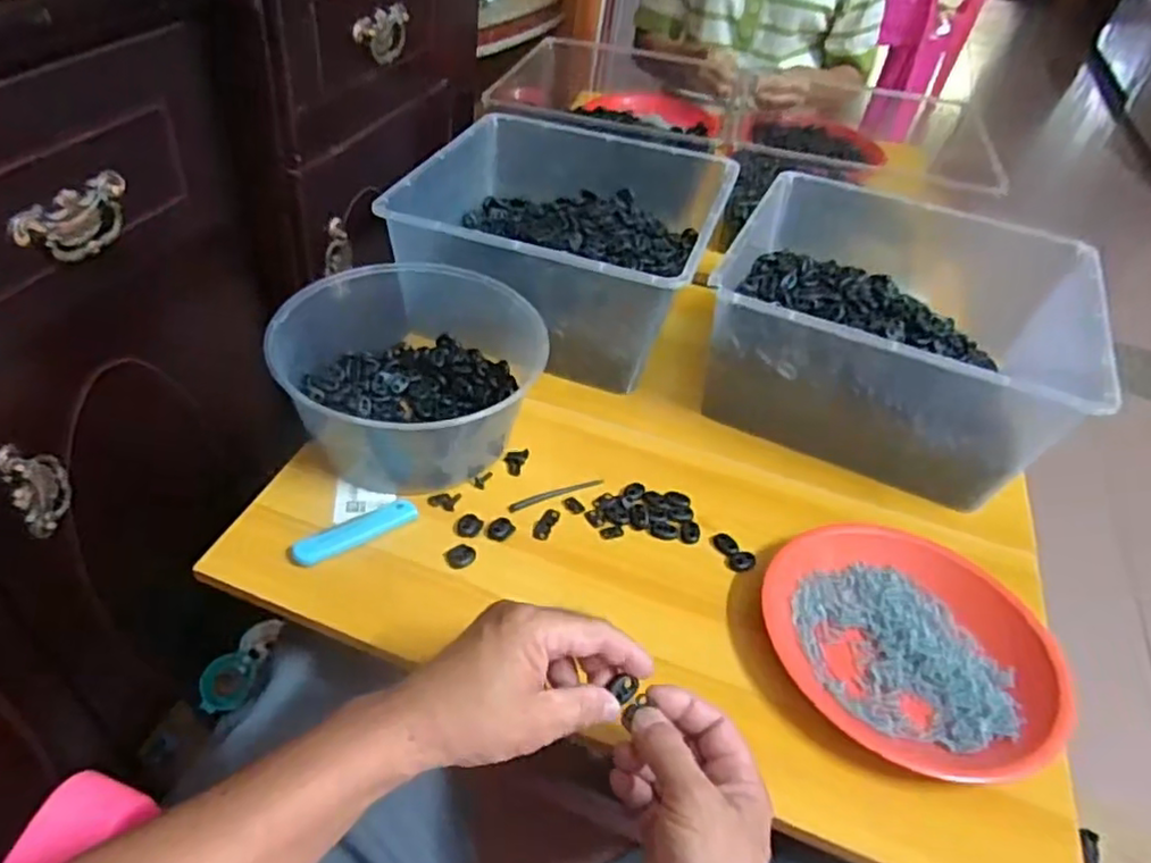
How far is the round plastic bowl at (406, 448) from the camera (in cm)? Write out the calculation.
Edge pixels: (264, 357), (548, 357)
Physical span ≈ 25.0 cm
Span in the image = 548 - 264 = 284 px
Focal length ≈ 730 px
Depth = focal length * physical span / span in the image = 730 * 25.0 / 284 = 64.3 cm
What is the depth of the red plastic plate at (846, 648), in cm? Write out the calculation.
Edge pixels: (773, 554), (1065, 751)
Physical span ≈ 24.5 cm
Span in the image = sqrt((1065 - 773)^2 + (751 - 554)^2) = 352 px
Depth = focal length * physical span / span in the image = 730 * 24.5 / 352 = 50.8 cm
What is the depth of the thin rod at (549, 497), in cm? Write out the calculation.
Edge pixels: (507, 509), (601, 479)
Physical span ≈ 8.3 cm
Span in the image = sqrt((601 - 507)^2 + (509 - 479)^2) = 99 px
Depth = focal length * physical span / span in the image = 730 * 8.3 / 99 = 61.2 cm
